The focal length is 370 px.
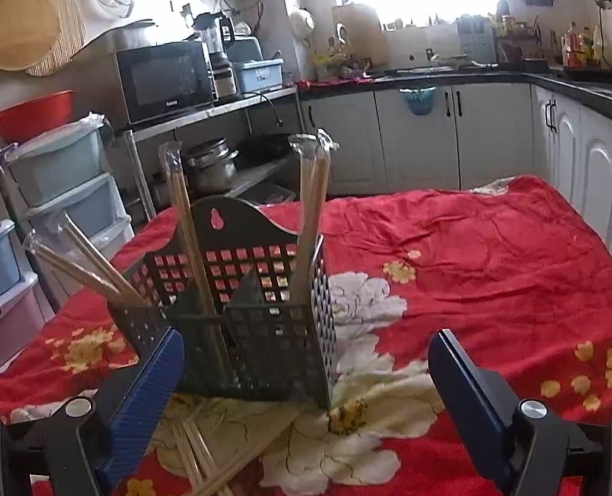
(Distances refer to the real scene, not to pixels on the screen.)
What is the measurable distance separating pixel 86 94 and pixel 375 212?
1113 mm

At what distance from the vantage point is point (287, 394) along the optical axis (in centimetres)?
27.3

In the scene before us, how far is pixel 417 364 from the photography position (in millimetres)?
286

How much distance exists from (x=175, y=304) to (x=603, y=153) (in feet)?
2.933

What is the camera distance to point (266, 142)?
1909 mm

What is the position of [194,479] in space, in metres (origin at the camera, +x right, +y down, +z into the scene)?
(-0.082, 0.171, 0.220)

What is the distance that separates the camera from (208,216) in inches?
11.63

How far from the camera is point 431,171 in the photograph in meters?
1.827

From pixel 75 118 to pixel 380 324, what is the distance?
48.72 inches

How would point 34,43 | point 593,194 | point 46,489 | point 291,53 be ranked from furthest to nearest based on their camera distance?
point 291,53, point 34,43, point 593,194, point 46,489

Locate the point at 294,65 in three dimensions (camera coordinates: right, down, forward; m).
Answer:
(-0.070, -1.137, 2.070)

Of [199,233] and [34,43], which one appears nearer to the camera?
[199,233]

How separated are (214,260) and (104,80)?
104.0 centimetres

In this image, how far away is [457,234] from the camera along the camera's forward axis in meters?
0.450

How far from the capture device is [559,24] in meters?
1.450

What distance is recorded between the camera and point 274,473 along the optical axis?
22.0 cm

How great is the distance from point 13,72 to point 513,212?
147.5 centimetres

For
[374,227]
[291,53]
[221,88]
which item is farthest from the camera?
[291,53]

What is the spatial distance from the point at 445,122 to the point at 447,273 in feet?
5.015

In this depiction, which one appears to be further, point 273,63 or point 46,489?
point 273,63

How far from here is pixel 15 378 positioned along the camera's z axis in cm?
34.5

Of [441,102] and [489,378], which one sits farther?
[441,102]

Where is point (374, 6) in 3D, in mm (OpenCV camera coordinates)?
(446, -1558, 1952)
